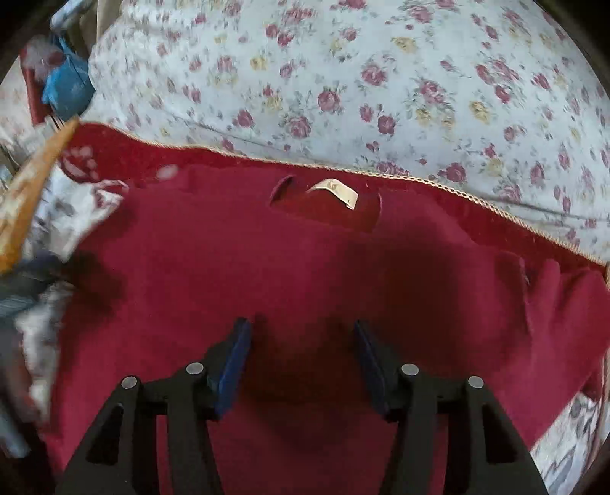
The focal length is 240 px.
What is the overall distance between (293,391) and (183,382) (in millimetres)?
63

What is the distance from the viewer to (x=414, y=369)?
7.2 cm

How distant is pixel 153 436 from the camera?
0.05 meters

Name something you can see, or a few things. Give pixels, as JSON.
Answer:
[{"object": "dark red garment", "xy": [290, 274]}, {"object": "pale neck label", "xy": [337, 192]}]

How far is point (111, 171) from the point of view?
0.28m

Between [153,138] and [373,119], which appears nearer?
[373,119]

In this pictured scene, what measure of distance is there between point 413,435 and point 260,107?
297 millimetres

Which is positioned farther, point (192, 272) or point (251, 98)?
point (251, 98)

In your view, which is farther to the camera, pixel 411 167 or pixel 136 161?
pixel 136 161

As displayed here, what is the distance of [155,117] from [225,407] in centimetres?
40.9

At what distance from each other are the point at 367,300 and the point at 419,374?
7.1cm

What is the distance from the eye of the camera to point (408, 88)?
0.16 m

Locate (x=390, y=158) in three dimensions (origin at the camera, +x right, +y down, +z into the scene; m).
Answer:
(0.092, -0.106, 0.211)

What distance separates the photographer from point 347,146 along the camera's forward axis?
0.724 ft

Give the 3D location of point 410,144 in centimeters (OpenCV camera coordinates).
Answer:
(10.9, -11.7, 19.3)

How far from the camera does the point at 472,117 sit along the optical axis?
0.492ft

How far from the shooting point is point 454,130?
0.544 feet

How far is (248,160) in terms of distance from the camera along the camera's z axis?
0.27 meters
